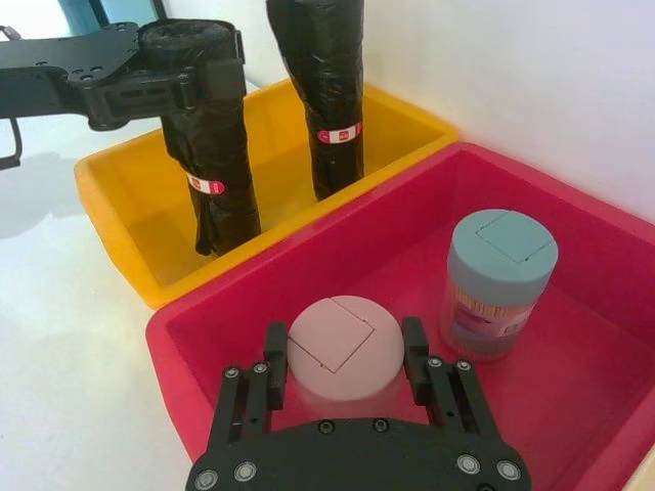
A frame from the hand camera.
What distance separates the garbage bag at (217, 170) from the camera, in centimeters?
25.6 cm

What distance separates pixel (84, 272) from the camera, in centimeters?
32.4 cm

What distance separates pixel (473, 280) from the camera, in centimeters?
19.3 cm

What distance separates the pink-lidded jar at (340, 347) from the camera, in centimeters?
16.3 cm

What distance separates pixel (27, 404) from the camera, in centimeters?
25.0 cm

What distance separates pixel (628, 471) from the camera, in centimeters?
13.4 cm

